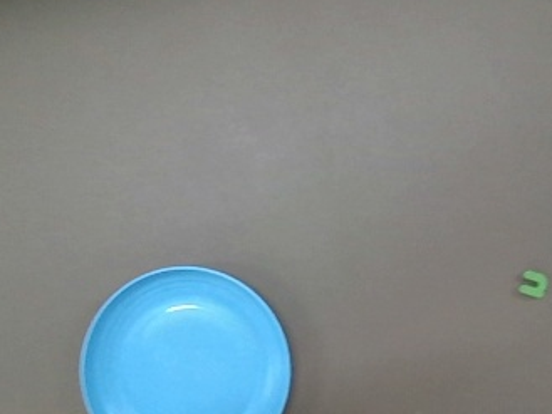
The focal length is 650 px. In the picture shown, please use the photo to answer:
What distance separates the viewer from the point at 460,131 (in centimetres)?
63.5

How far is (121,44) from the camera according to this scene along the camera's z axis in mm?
650

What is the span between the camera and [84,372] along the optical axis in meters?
0.613

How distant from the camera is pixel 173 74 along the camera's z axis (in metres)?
0.647

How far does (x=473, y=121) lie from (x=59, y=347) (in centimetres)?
46.3

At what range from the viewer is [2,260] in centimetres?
64.4

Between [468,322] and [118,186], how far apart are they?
368 millimetres

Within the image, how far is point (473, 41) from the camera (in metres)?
0.639

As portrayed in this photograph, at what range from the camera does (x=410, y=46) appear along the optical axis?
0.641 m

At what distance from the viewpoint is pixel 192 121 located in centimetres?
64.4

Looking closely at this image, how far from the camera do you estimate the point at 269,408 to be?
24.02 inches

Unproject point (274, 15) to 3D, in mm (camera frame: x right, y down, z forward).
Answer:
(-1, -187, 647)

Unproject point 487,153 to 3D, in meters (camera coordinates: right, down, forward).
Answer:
(0.208, -0.053, 0.633)

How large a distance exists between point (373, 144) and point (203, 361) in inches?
10.51

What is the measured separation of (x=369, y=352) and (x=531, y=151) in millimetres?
253

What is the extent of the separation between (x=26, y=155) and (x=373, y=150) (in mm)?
340

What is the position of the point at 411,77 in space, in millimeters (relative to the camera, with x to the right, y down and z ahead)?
(134, -126, 639)

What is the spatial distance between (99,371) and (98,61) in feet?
0.989
